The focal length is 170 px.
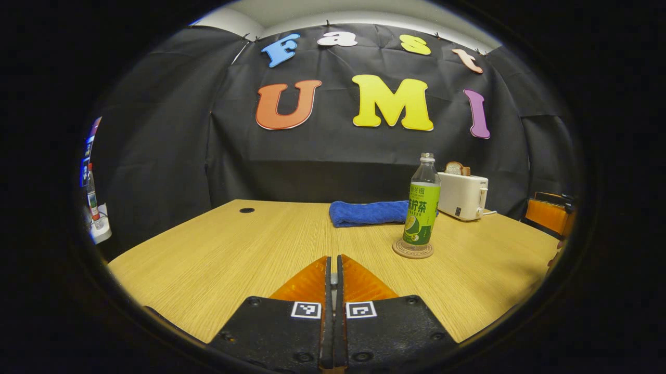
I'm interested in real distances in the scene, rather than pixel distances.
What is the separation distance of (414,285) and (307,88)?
0.829 meters

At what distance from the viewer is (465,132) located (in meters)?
0.511

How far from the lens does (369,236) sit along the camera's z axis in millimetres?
347

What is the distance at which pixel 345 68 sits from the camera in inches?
22.24

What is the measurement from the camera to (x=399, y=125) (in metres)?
0.563

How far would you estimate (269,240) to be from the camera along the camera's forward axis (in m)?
0.310

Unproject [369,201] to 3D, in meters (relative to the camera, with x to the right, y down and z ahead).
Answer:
(0.140, 0.057, 0.618)

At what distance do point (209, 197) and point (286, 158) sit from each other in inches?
18.81

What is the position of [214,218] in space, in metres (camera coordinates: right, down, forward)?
(-0.354, 0.100, 0.391)

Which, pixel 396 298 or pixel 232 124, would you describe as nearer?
pixel 396 298

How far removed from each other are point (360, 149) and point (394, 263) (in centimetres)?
46.9

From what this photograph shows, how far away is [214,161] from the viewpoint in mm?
655

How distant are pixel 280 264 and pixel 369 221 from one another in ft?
0.836

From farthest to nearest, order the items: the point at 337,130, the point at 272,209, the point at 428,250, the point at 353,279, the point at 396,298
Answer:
the point at 337,130, the point at 272,209, the point at 428,250, the point at 353,279, the point at 396,298

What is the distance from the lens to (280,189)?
646 mm

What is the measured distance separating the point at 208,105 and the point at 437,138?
1.120 metres

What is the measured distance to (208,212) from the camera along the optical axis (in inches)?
17.05

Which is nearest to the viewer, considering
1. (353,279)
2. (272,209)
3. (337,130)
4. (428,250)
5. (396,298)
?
(396,298)

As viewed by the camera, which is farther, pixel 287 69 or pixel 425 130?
pixel 287 69

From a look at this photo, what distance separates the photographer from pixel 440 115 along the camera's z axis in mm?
525

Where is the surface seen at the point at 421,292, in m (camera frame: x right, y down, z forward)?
(0.117, 0.157, 0.153)

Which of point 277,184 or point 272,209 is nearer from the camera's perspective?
point 272,209

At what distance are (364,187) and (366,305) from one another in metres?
0.557
